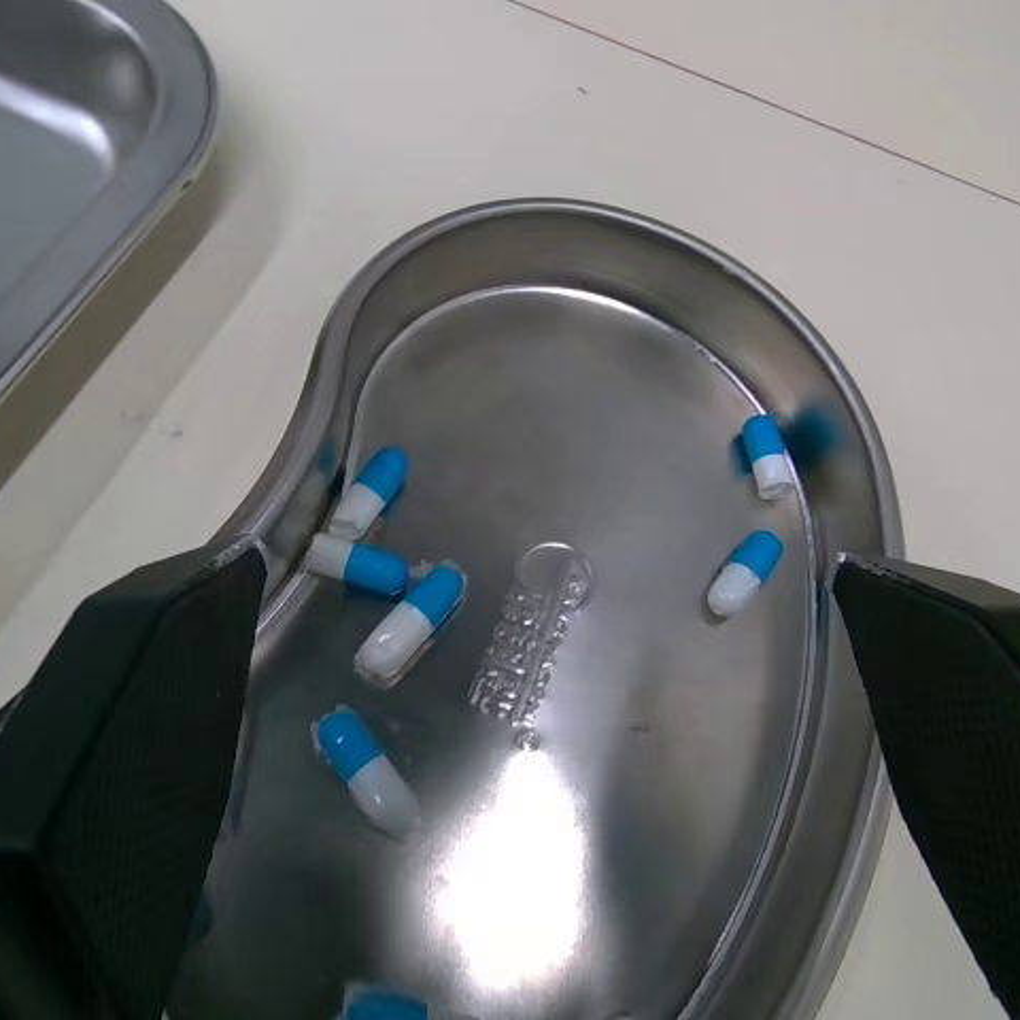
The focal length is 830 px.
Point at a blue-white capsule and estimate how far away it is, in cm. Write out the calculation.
Location: (766, 447)
Opposite edges: (756, 415), (779, 496)
Size in the image = √((779 - 756)² + (496 - 415)²) = 84 px
Real size ≈ 1.8 cm
Depth = focal length · real size / size in the image = 830 · 1.8 / 84 = 17.8 cm
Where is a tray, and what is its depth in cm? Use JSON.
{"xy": [647, 840], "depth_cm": 13.7}
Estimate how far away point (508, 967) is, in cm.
12.5
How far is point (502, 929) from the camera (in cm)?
12.7
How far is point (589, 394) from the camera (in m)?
0.177
